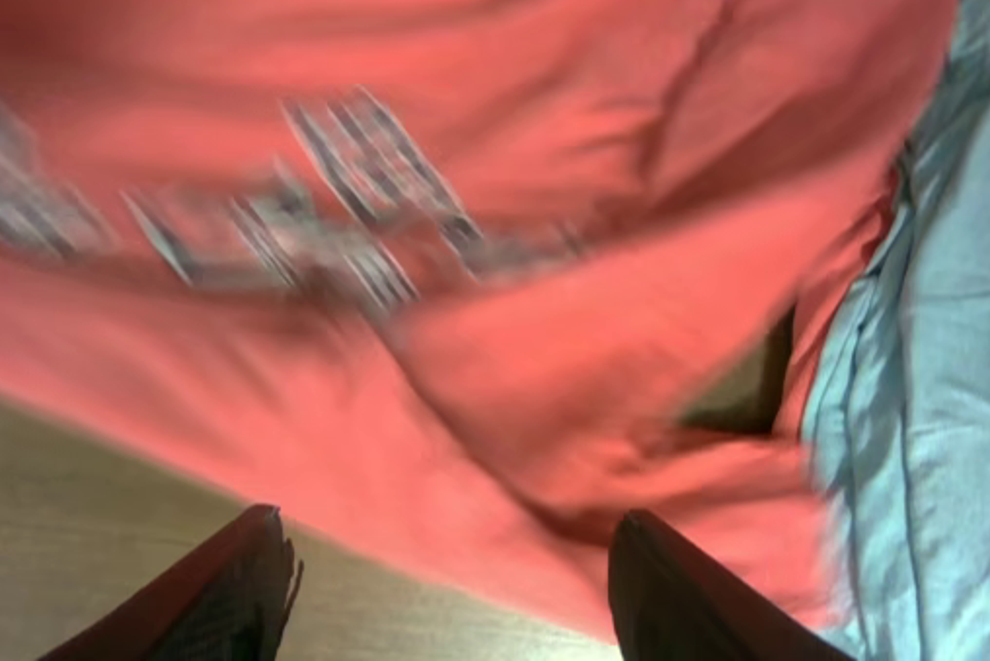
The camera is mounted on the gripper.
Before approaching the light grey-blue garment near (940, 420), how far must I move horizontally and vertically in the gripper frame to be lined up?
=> The sideways and vertical offset from the gripper's axis to the light grey-blue garment near (940, 420) is 0.25 metres to the right and 0.11 metres down.
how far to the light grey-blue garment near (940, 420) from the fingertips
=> The fingertips are 0.34 metres from the light grey-blue garment near (940, 420).
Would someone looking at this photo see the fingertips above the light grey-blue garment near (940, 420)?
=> No.
